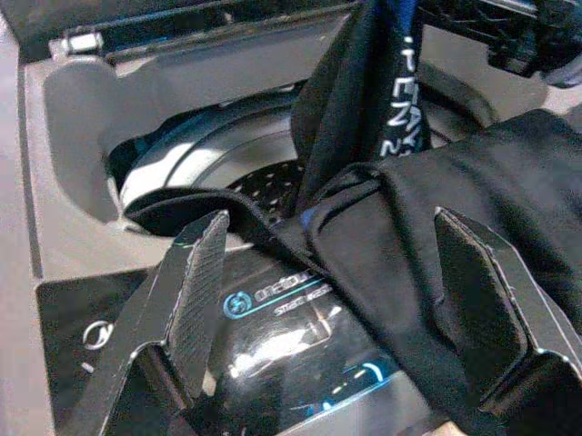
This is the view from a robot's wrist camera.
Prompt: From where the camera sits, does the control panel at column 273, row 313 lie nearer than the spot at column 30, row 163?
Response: yes

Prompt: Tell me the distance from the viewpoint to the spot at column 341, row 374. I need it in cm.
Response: roughly 15.0 cm

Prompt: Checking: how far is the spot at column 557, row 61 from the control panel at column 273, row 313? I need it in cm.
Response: roughly 18.8 cm

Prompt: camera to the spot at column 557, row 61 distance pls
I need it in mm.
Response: roughly 185 mm

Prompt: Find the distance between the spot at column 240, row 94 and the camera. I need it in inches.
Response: roughly 17.1 in

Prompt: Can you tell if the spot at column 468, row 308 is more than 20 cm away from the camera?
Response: no

